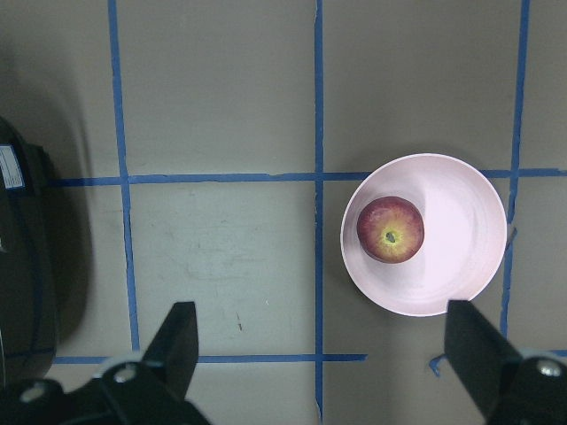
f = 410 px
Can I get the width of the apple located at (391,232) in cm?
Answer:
approx. 7.0 cm
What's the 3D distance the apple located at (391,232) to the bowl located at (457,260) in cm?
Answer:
approx. 13.1 cm
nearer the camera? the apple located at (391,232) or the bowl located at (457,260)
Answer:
the apple
